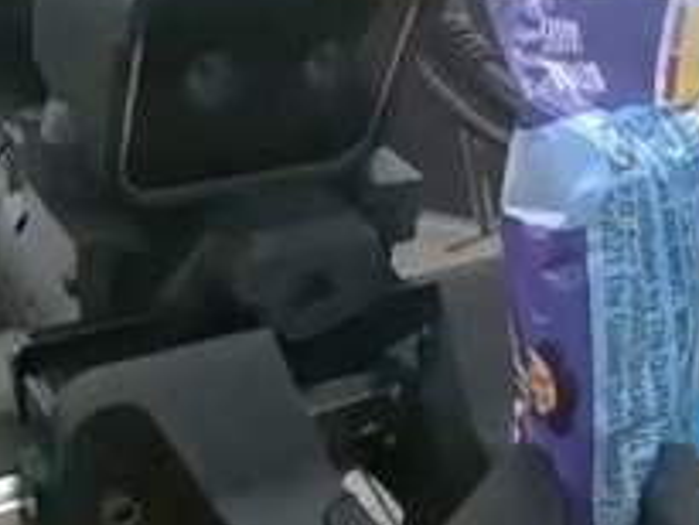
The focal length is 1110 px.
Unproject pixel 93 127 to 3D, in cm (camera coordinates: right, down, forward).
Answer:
(-3.6, -1.9, 16.7)

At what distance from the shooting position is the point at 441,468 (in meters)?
0.170

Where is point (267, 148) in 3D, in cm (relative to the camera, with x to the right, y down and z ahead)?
(-1.2, -1.8, 17.7)

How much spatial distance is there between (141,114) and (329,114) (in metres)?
0.030

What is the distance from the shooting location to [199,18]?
152 mm

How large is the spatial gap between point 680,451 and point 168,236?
0.099 metres

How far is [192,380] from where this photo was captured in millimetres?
147

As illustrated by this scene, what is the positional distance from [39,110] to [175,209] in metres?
0.055

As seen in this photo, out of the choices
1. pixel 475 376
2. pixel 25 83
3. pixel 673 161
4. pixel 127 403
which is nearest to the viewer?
pixel 673 161

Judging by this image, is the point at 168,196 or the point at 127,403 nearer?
the point at 127,403

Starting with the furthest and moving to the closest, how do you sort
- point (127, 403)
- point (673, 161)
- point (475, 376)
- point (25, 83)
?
point (25, 83) → point (475, 376) → point (127, 403) → point (673, 161)

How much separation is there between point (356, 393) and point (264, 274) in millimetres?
25

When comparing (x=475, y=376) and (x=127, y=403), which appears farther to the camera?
(x=475, y=376)

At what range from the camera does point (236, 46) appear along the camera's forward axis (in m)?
0.159

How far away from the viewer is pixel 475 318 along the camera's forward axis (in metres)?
0.170

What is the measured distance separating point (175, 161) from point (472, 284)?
0.049 m

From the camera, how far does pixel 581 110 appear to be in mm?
99

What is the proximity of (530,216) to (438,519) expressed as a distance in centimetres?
8.7

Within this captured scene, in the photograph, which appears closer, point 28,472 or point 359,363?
point 28,472

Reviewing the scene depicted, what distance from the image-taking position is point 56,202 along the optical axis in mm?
190

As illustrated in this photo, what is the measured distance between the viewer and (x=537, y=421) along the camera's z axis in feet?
0.327

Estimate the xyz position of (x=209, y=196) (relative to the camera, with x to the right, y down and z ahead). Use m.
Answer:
(-0.021, -0.010, 0.178)

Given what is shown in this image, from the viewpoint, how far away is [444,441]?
0.553 ft
